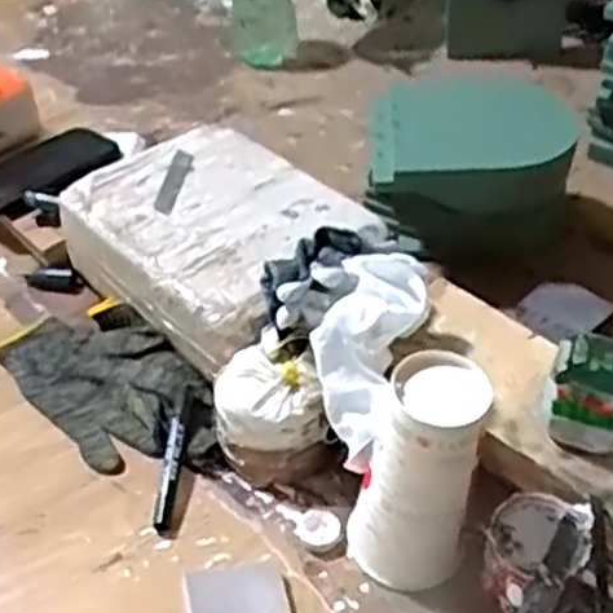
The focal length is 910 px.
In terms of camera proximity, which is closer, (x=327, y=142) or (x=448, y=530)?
(x=448, y=530)

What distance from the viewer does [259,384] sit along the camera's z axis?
67.5 centimetres

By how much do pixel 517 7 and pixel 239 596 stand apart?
2.778 feet

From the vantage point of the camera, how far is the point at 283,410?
0.662 meters

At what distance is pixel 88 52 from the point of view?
1284mm

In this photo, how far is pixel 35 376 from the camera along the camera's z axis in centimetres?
80.5

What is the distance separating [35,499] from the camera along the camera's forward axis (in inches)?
27.84

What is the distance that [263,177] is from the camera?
0.860 metres

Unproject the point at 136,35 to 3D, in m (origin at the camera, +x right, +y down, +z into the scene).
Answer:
(-0.246, -0.392, 1.332)

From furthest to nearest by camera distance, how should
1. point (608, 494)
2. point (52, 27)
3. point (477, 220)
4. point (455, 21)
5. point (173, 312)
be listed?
point (52, 27)
point (455, 21)
point (477, 220)
point (173, 312)
point (608, 494)

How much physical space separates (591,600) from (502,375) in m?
0.179

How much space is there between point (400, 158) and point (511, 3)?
0.444m

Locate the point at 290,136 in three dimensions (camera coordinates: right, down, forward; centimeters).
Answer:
(-2.0, -21.3, 114.9)

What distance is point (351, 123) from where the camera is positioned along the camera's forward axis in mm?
1167

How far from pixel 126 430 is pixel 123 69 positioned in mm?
611

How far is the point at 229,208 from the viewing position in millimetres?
834

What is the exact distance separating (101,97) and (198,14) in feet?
0.686

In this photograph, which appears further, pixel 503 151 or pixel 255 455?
pixel 503 151

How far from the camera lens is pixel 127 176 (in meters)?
0.879

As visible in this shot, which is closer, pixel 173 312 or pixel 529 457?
pixel 529 457

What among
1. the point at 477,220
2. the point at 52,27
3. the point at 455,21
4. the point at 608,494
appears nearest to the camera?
the point at 608,494

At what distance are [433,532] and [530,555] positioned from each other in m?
0.065

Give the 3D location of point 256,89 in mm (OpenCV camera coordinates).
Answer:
(-64, -279, 1182)
